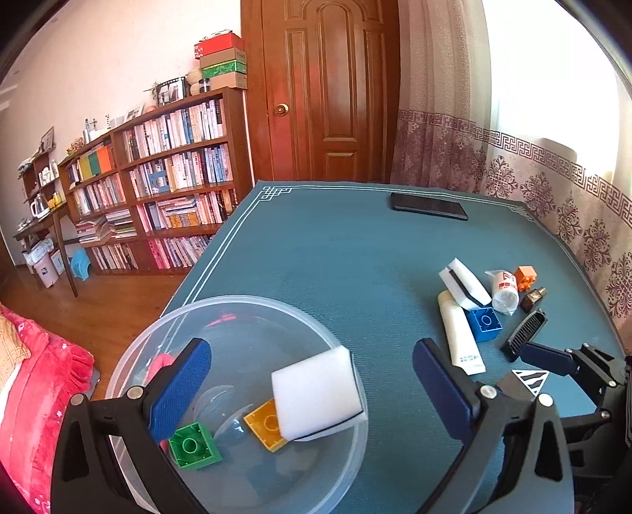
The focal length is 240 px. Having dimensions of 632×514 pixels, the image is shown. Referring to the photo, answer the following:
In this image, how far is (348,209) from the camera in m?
0.45

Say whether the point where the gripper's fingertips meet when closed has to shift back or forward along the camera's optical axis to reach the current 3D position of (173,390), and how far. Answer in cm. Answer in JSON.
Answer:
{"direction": "back", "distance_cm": 6.0}

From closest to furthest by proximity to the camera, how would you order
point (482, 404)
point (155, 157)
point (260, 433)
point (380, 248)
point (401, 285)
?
point (482, 404)
point (260, 433)
point (401, 285)
point (380, 248)
point (155, 157)

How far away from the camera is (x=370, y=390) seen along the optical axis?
186mm

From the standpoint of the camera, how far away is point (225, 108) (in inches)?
36.16

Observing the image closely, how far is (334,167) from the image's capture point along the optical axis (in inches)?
50.06

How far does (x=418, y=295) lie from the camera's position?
270 millimetres

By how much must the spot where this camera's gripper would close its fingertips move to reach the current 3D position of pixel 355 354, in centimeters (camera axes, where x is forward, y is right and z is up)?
(8.7, 4.2, -4.5)

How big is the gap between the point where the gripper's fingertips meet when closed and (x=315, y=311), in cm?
13.2

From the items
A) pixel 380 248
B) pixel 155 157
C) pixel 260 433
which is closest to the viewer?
pixel 260 433

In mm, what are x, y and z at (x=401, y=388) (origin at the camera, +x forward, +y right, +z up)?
(185, 79, -103)

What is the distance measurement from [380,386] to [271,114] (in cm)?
133.2

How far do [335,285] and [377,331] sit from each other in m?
0.08

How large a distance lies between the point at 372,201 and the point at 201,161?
3.483ft

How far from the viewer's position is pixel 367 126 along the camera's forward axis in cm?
112.6

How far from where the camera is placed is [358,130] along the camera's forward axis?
3.745 feet

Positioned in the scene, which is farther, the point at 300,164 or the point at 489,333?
the point at 300,164

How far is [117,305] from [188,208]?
83.9cm

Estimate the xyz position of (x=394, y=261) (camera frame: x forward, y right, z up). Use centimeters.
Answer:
(32.3, 11.5, 1.2)

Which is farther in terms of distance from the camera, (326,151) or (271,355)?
(326,151)

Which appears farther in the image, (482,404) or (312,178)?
(312,178)

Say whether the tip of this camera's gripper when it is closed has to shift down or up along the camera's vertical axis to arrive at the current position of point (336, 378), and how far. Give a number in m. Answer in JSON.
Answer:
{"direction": "down", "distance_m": 0.032}

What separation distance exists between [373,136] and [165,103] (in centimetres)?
119.4

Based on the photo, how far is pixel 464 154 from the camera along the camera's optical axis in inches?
25.64

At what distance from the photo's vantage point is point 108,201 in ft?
3.97

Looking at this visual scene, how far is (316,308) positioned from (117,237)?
5.846ft

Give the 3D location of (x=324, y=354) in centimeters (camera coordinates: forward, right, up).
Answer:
(15.1, 0.9, -5.5)
